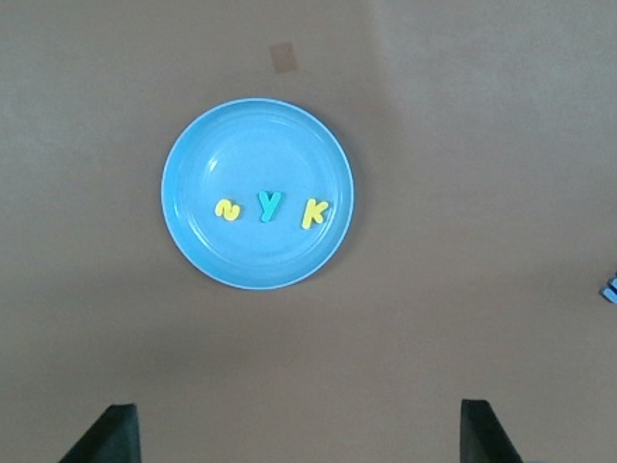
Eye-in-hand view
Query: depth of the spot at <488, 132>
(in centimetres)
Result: 56.5 cm.
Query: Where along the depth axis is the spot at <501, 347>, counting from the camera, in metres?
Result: 0.599 m.
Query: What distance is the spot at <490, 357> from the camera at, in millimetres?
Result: 601 mm.
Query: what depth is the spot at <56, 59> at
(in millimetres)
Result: 577 mm.
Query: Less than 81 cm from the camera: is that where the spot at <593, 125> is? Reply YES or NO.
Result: YES.
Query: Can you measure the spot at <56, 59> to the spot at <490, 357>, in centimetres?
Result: 56.8 cm.
